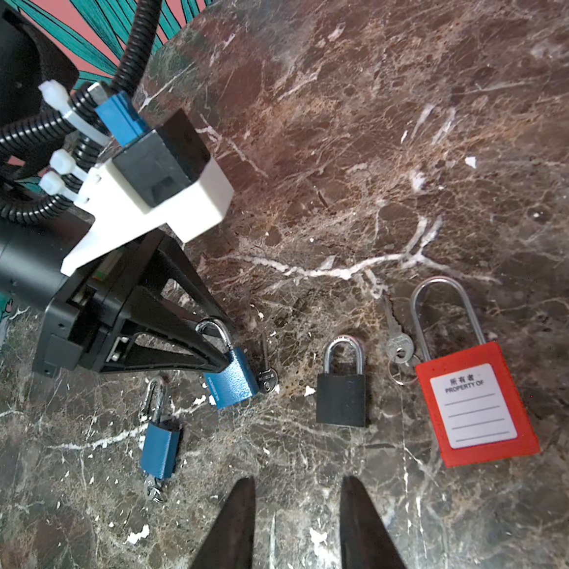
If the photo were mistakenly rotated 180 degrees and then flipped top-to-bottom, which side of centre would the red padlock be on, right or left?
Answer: Left
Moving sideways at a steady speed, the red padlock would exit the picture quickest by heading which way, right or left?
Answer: Right
